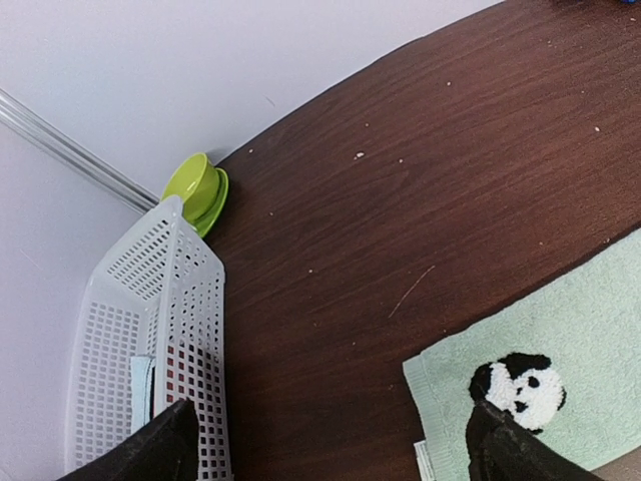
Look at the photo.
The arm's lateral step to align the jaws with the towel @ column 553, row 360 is 15 centimetres to the right.
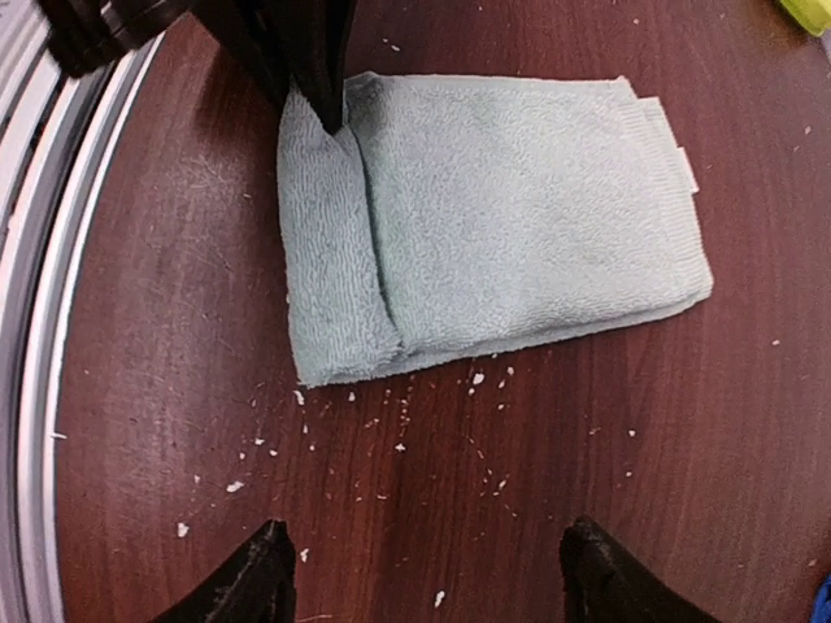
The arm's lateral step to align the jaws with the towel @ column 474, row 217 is 2 centimetres to the right.
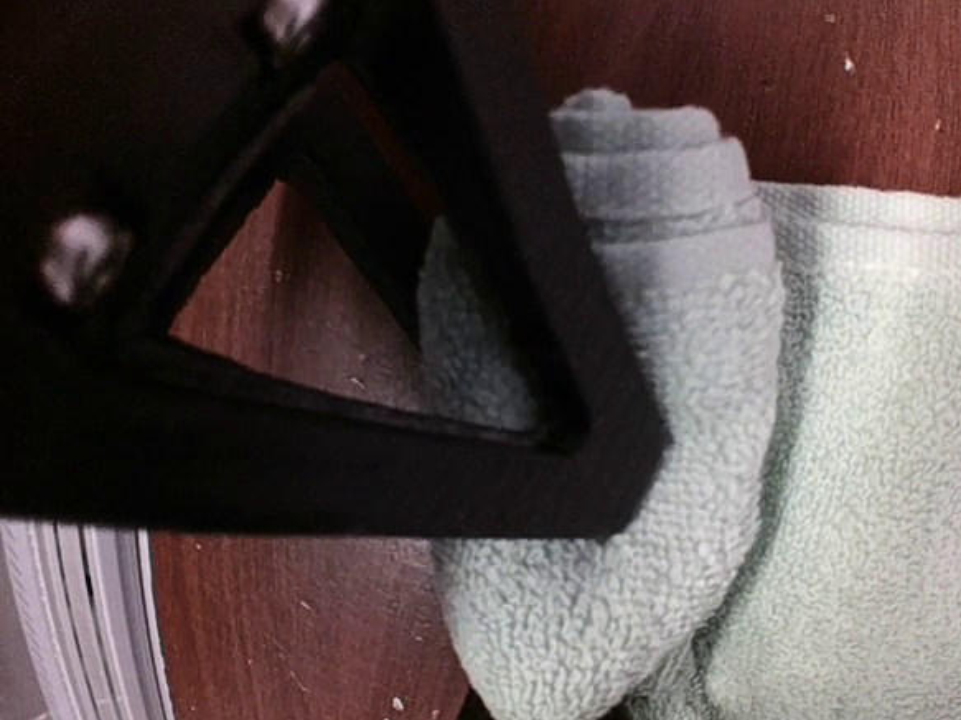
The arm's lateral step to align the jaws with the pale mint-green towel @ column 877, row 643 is 5 centimetres to the right.
